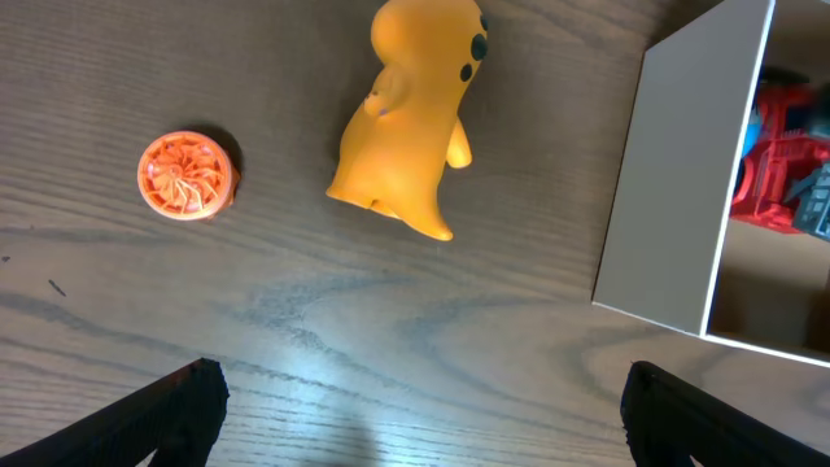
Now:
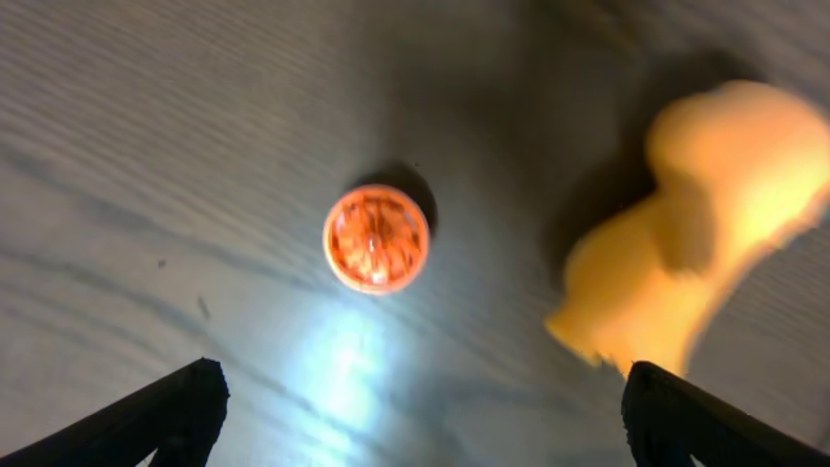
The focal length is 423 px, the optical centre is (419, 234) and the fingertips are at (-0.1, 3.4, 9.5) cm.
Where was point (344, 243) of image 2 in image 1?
[157, 183]
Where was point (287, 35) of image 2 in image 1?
[73, 39]
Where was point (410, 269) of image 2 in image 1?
[218, 189]
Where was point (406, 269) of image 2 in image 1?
[215, 190]
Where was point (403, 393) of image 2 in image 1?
[261, 309]
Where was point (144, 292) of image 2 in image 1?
out of view
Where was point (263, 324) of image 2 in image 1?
[116, 287]
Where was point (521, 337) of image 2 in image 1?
[339, 230]
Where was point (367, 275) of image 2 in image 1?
[183, 204]
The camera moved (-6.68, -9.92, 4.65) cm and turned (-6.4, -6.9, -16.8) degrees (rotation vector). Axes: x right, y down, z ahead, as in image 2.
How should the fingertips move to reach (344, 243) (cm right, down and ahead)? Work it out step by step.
Match in image 1: (157, 183)
Lens distortion: small
With the camera's turn undone = (157, 183) rotated by (6.4, 6.9, 16.8) degrees = (247, 75)
Parallax in y = 75 - 243 = -168 px
Pixels from centre = 75 - 234 = -159 px
Depth = (focal length × move down - pixels from centre × move ahead) / parallax = (423 × (-9.92) - (-159) × 4.65) / (-168) = (-4196.16 - (-739.35)) / (-168) = -3456.81 / (-168) = 20.6 cm
Right of the camera = (x - centre x) × depth / focal length = (344 - 419) × 20.6 / 423 = -3.7 cm
Down from the camera = (y - centre y) × depth / focal length = (243 - 234) × 20.6 / 423 = 0.4 cm
Offset = (right, down, depth) - fingertips = (-3.7, 0.4, 20.6) - (-0.1, 3.4, 9.5) = (-3.6, -3.0, 11.1) cm
Would closing now pinch that exact spot? no
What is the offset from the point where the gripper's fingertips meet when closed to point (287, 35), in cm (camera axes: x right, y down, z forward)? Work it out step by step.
Match in image 1: (73, 39)
Lens distortion: small
With the camera's turn undone = (73, 39) rotated by (6.4, 6.9, 16.8) degrees = (204, -89)
Parallax in y = -89 - 35 = -124 px
Pixels from centre = -89 - 234 = -323 px
Depth = (focal length × move down - pixels from centre × move ahead) / parallax = (423 × (-9.92) - (-323) × 4.65) / (-124) = (-4196.16 - (-1501.95)) / (-124) = -2694.21 / (-124) = 21.7 cm
Right of the camera = (x - centre x) × depth / focal length = (287 - 419) × 21.7 / 423 = -6.8 cm
Down from the camera = (y - centre y) × depth / focal length = (35 - 234) × 21.7 / 423 = -10.2 cm
Offset = (right, down, depth) - fingertips = (-6.8, -10.2, 21.7) - (-0.1, 3.4, 9.5) = (-6.7, -13.6, 12.2) cm
Would closing now pinch that exact spot? no
